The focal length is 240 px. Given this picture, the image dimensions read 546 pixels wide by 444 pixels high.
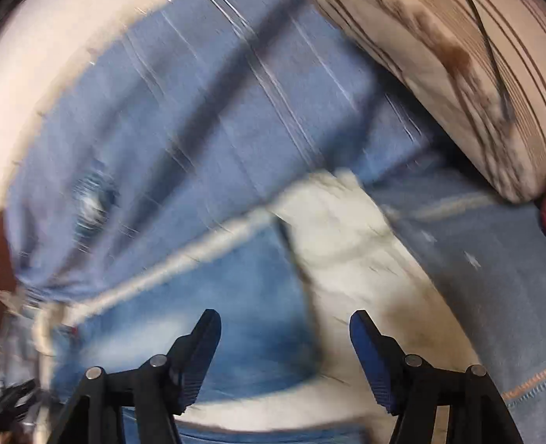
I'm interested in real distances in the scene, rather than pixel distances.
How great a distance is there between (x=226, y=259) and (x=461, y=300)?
24.6 centimetres

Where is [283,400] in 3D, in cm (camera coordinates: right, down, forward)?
(0.7, 12.8, 13.9)

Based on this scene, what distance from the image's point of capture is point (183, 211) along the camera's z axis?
33.1 cm

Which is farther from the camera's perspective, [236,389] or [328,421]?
[236,389]

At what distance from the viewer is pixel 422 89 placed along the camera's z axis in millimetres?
161

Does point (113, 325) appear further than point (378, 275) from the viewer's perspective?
Yes

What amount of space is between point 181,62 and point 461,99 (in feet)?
1.131

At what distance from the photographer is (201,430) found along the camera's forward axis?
0.138 meters

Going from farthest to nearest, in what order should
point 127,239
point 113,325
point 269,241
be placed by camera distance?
point 127,239 → point 113,325 → point 269,241

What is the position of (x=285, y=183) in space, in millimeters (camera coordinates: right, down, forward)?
(15, -49, 299)

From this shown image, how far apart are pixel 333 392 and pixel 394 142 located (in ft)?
0.971

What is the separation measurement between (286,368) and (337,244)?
0.114 m

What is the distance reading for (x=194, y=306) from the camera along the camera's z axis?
0.820 ft

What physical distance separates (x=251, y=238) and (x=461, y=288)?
222mm

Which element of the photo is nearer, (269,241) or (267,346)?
(267,346)

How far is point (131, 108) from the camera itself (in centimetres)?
30.4

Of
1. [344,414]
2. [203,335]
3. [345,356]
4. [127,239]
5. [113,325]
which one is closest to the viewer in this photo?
[203,335]

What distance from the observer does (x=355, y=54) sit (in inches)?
9.75

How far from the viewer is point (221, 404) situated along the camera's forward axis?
15.4 cm

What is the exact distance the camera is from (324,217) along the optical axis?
0.767 ft

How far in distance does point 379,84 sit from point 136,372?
1.150 feet

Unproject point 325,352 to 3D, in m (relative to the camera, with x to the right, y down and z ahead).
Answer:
(0.039, 0.096, 0.156)

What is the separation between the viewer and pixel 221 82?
0.888 feet
